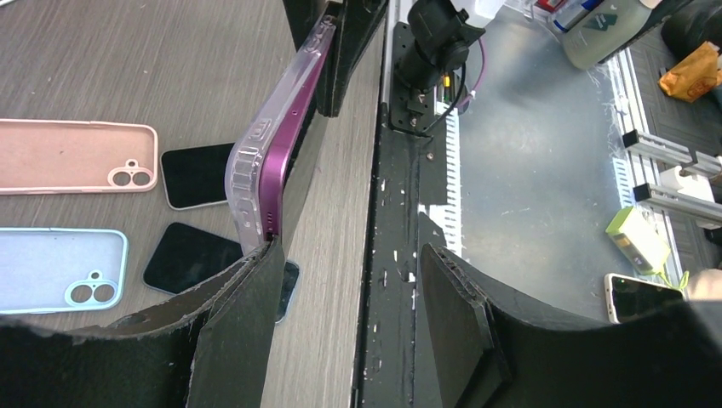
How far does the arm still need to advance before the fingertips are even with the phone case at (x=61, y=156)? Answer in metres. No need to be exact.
That'd be 0.19 metres.
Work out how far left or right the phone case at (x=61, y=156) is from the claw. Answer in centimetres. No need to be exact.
Approximately 30 centimetres to the left.
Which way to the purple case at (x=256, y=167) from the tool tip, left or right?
For the purple case at (x=256, y=167), it's left.
